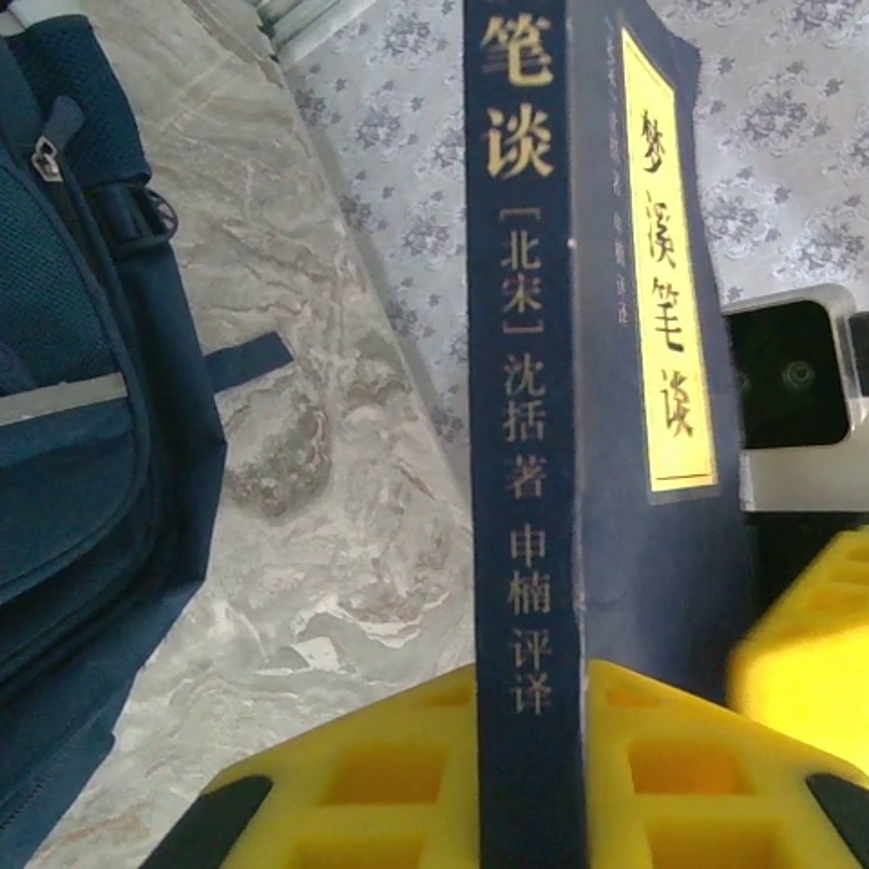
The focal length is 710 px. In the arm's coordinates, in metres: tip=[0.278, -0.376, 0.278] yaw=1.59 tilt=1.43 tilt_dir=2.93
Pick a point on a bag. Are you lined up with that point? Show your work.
Bag: at (35, 455)
Spot straight below the gripper: left of the image
Error right in the image ≈ -0.026 m (measured parallel to the ground, though from here the point appears right of the landing spot)
Error up in the image ≈ 0.124 m
Image right, in the arm's axes = (cos(yaw), sin(yaw)) = (cos(1.59), sin(1.59)) = (-0.019, 1.000)
Image up, in the arm's axes = (-sin(yaw), cos(yaw)) = (-1.000, -0.019)
Move = error right × image right + error up × image up = -0.026 × (-0.019, 1.000) + 0.124 × (-1.000, -0.019) = (-0.124, -0.028) m
New position = tip + move = (0.278, -0.376) + (-0.124, -0.028) = (0.154, -0.404) m
Distance to move = √((-0.124)² + (-0.028)²) = 0.127 m
Lined up (within 0.02 m)? 0.127 ≥ 0.02, so no
